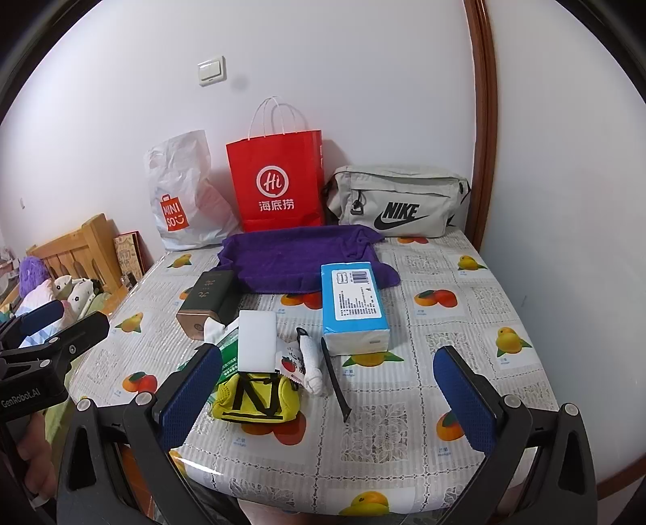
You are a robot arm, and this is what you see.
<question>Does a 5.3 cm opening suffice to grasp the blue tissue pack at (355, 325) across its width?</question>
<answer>No.</answer>
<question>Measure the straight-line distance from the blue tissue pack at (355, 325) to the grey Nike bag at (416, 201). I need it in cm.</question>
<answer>The distance is about 40 cm.</answer>
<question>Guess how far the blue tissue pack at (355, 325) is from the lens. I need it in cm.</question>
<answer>The camera is 33 cm from the blue tissue pack at (355, 325).</answer>
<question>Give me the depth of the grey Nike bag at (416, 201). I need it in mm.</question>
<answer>About 583 mm from the camera.</answer>
